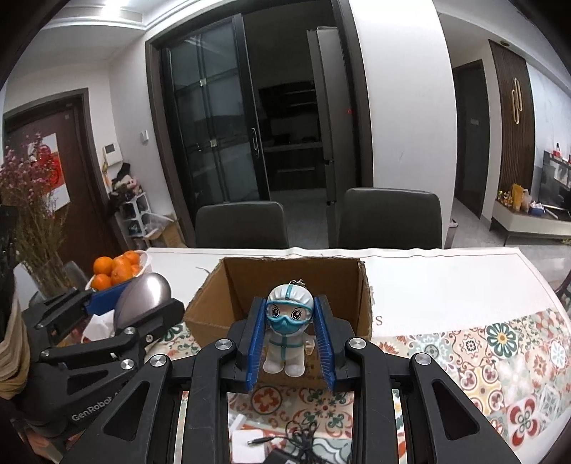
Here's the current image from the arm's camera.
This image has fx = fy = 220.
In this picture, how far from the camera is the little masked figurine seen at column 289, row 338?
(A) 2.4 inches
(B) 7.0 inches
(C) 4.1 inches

(C)

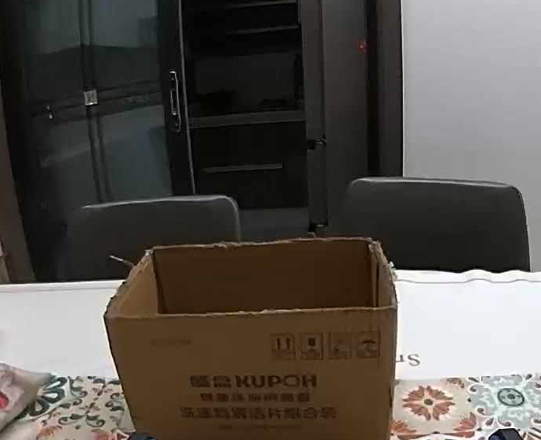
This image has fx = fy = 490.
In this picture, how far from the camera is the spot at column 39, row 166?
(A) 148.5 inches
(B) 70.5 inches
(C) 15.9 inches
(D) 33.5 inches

(B)

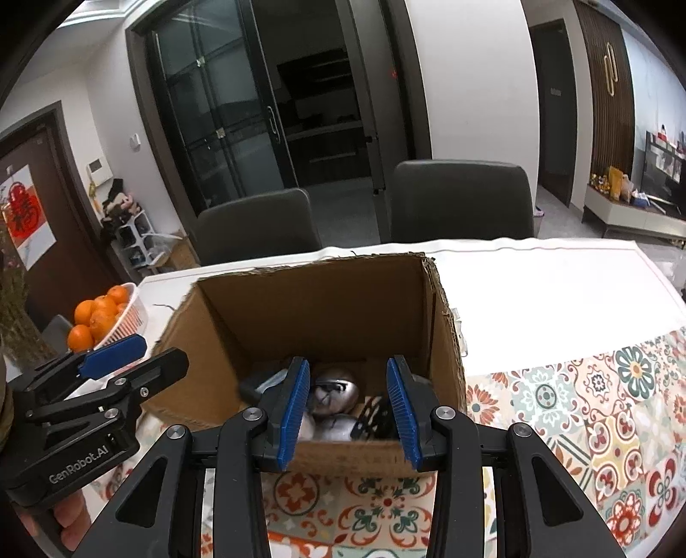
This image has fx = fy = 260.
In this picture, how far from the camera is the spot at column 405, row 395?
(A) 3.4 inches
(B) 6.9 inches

(A)

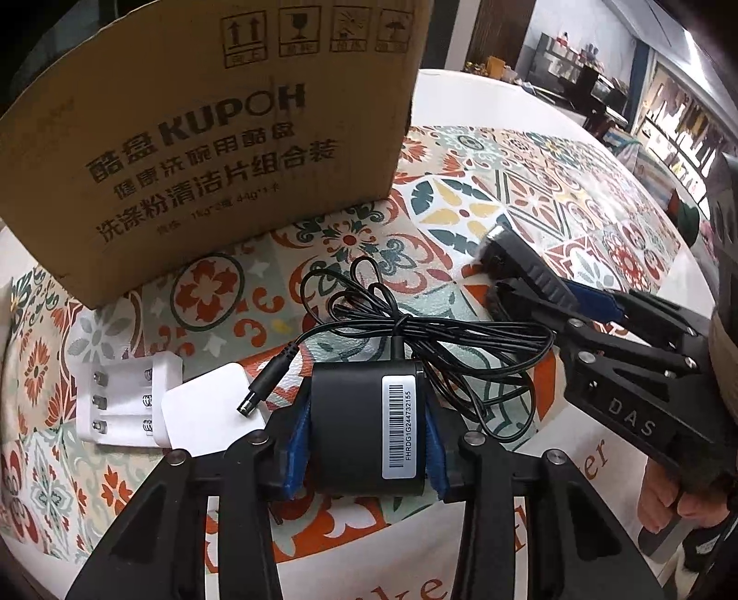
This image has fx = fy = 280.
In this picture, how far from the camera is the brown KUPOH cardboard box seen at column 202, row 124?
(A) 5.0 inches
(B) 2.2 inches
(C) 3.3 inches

(C)

